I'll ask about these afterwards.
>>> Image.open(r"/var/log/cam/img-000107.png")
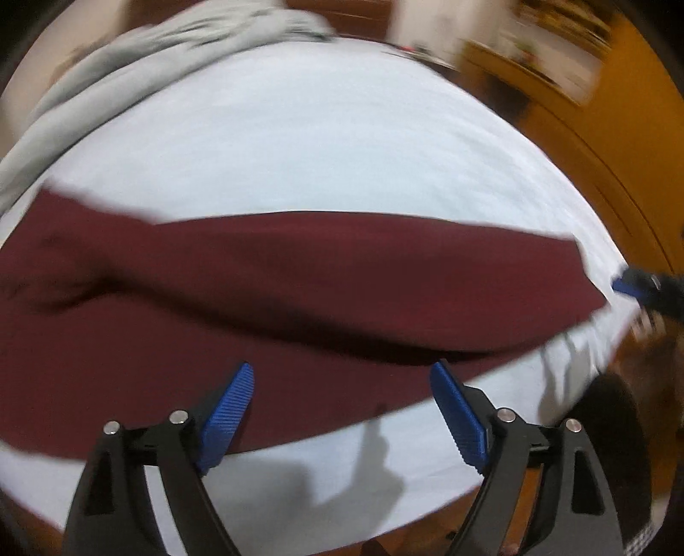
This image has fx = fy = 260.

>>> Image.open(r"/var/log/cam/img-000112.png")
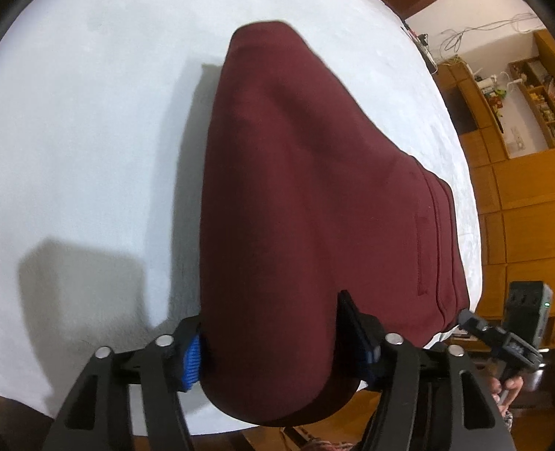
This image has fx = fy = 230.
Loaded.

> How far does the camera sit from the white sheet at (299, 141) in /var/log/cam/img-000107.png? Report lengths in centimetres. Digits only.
32.2
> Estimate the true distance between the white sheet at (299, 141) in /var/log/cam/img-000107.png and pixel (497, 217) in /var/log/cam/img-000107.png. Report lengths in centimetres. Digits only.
28.7
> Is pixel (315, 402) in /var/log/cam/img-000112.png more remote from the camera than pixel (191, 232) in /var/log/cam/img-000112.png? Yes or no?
No.
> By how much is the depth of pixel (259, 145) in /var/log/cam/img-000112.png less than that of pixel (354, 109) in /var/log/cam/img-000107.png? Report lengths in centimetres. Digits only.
31.9
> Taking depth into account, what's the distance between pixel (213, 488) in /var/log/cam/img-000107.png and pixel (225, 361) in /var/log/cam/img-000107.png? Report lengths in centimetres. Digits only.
8.9
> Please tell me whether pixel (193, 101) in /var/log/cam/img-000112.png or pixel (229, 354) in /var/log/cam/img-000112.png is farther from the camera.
pixel (193, 101) in /var/log/cam/img-000112.png
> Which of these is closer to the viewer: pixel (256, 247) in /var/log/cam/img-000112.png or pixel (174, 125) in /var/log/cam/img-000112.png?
pixel (256, 247) in /var/log/cam/img-000112.png
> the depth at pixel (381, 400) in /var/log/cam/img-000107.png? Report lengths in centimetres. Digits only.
16.7
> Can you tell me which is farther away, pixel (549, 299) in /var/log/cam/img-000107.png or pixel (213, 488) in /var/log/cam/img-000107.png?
pixel (549, 299) in /var/log/cam/img-000107.png
